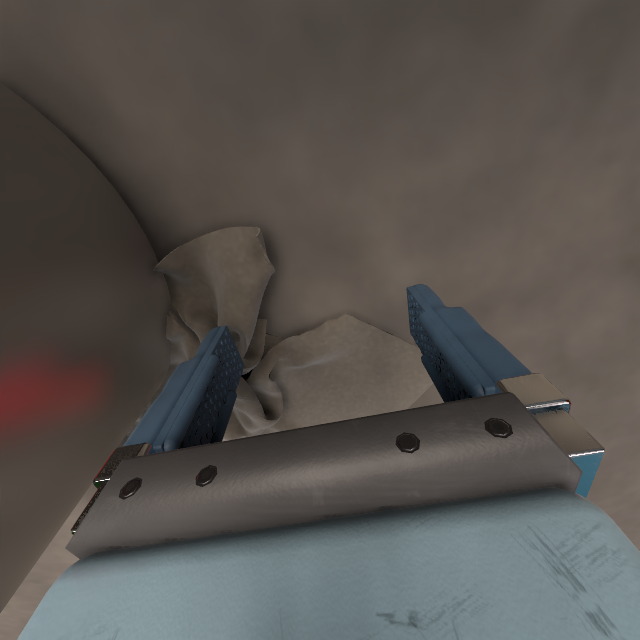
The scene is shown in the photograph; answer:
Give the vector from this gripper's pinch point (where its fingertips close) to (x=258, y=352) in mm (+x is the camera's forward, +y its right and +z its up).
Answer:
(40, -42, -17)

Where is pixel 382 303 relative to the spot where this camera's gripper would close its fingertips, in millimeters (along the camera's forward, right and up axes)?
(39, 42, 16)

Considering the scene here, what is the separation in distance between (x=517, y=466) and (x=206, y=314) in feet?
0.595

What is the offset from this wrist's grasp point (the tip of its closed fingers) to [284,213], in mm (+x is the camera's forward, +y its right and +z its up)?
(10, -21, 66)

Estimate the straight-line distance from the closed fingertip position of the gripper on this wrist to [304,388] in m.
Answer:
0.088

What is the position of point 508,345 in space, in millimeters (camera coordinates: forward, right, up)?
(210, 140, -19)

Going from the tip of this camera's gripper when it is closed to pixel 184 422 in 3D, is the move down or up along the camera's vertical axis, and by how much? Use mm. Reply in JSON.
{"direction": "down", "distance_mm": 30}

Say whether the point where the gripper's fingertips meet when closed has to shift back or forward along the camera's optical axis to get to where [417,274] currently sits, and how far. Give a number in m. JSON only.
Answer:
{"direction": "forward", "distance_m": 0.029}

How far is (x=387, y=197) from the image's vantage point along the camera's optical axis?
0.161m

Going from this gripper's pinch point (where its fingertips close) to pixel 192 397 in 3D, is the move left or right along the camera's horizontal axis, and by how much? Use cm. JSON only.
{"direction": "left", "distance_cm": 4.7}

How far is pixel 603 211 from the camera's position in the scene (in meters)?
0.167

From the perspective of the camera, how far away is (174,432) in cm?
9.0

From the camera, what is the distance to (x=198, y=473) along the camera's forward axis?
6.2 cm

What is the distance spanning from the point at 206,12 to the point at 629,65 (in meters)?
0.199

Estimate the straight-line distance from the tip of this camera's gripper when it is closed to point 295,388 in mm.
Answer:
88

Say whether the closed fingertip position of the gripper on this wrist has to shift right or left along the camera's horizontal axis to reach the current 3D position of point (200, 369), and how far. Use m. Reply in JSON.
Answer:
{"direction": "left", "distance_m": 0.050}

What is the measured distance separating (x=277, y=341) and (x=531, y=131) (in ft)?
0.620

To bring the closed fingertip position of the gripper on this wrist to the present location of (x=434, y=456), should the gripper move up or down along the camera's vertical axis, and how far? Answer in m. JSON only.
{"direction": "down", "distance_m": 0.021}

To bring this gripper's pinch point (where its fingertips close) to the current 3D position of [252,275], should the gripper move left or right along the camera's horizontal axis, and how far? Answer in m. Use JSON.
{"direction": "left", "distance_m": 0.039}

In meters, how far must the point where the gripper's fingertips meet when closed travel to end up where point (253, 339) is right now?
0.062
